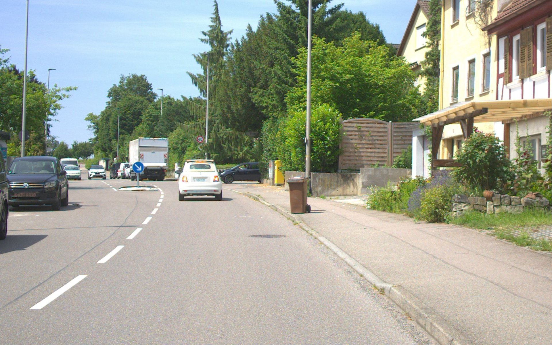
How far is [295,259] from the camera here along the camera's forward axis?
14971 millimetres

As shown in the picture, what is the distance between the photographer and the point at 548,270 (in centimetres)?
1162

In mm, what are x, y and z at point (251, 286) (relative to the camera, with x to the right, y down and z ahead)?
(-264, 1398, 11791)

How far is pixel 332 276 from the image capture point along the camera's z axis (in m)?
12.9

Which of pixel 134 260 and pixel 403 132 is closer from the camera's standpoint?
pixel 134 260

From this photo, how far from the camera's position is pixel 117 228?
21.9 m

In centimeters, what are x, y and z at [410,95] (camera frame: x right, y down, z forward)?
(572, -308, 4138)

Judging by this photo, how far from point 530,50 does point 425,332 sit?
17.2 meters

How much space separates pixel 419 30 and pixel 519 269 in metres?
47.6

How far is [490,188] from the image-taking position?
19.3 m

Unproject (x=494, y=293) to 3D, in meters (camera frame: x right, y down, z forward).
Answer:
(2.24, 1.26, 10.01)

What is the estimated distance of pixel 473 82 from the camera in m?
29.8

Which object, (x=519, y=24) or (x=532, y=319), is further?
(x=519, y=24)

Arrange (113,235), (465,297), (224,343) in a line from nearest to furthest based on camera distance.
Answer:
(224,343)
(465,297)
(113,235)

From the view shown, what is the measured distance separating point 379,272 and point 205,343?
4.94m

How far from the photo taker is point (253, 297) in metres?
10.9

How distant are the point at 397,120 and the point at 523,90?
17390 millimetres

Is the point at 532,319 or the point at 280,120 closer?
the point at 532,319

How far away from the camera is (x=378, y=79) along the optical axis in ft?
139

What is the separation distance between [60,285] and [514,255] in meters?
6.02

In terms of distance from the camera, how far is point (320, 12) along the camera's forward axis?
5202 centimetres

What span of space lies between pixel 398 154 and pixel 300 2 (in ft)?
60.3

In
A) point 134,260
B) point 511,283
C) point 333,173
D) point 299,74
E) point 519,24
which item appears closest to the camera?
point 511,283
